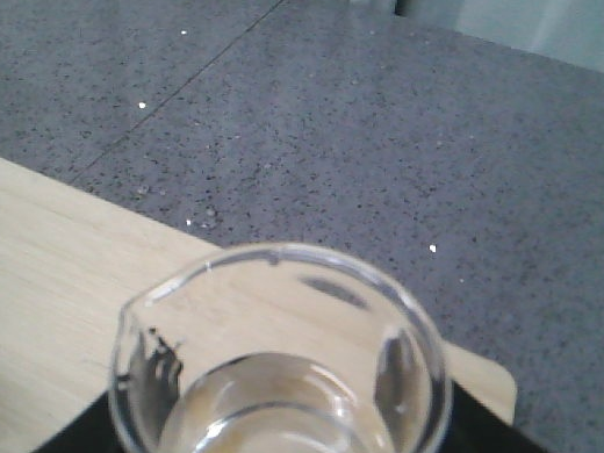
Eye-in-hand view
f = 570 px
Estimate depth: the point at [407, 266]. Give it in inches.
Along the camera's viewing axis, the point at [407, 266] is 10.7 in out.

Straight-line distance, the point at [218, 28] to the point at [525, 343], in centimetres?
The distance of the point at [218, 28] from the point at [525, 343] is about 30.4 cm.

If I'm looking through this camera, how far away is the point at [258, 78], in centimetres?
Along the camera's viewing axis, the point at [258, 78] is 37.8 cm out.

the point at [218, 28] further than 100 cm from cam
no

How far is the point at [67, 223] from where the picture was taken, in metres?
In this image, the depth of the point at [67, 223] is roughly 0.234 m.

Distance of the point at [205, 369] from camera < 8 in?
yes

